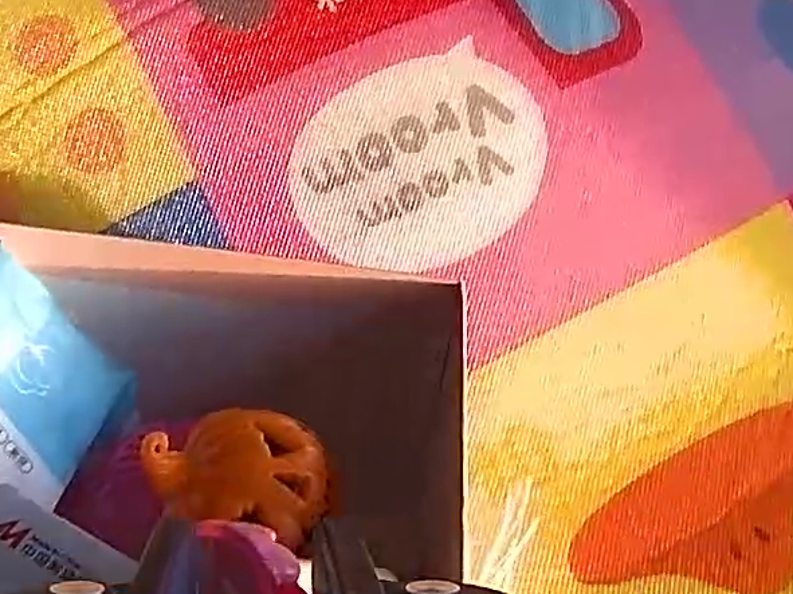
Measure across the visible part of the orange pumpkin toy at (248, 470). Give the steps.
Actual size ≈ 4.8 cm
Opposite edges: (141, 440), (329, 493)
Size in the image = sqrt((329 - 141)^2 + (493 - 440)^2) = 195 px
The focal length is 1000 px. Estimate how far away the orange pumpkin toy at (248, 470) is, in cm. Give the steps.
Distance from the camera = focal length * actual size / size in the image = 1000 * 4.8 / 195 = 24.6 cm
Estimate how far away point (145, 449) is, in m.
0.245
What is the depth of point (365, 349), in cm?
28.0
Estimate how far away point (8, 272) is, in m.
0.276
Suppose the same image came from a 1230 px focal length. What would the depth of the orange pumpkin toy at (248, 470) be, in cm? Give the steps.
Distance from the camera = focal length * actual size / size in the image = 1230 * 4.8 / 195 = 30.3 cm
